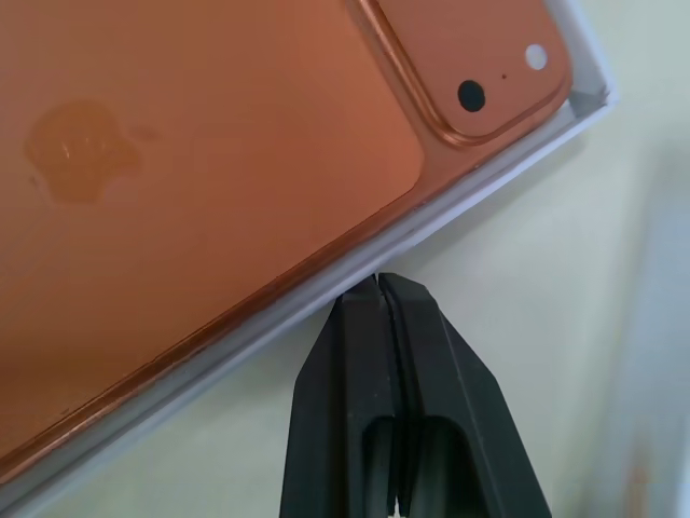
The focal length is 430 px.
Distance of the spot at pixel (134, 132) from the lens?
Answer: roughly 80 mm
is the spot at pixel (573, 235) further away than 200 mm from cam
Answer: no
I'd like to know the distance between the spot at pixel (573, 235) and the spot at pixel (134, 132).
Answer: roughly 111 mm
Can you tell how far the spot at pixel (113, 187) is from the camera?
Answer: roughly 80 mm
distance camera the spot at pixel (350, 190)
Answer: roughly 87 mm
